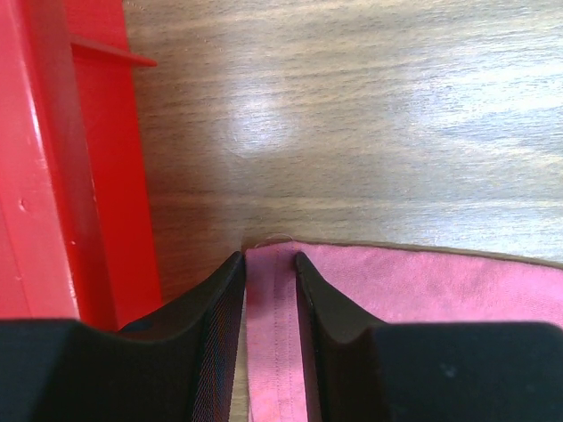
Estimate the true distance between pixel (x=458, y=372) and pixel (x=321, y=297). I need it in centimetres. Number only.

6.5

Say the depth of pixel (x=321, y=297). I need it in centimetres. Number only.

9.4

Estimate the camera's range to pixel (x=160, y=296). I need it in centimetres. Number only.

16.0

